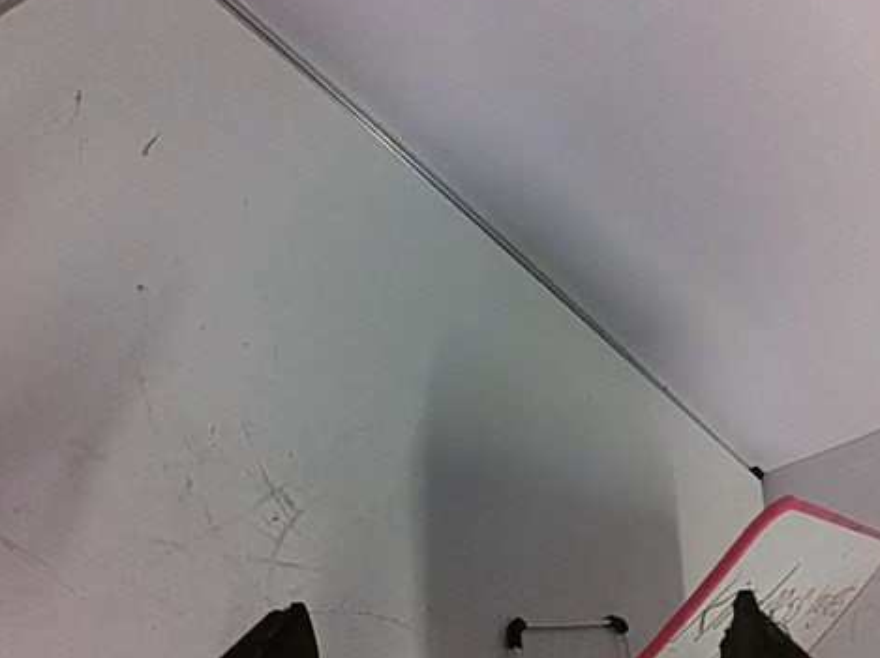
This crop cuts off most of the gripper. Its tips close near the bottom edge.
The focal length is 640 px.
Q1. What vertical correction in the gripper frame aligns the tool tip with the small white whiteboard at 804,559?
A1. down 186 mm

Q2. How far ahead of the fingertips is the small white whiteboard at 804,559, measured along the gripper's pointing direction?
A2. 180 mm

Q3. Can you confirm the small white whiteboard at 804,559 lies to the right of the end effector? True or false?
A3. true

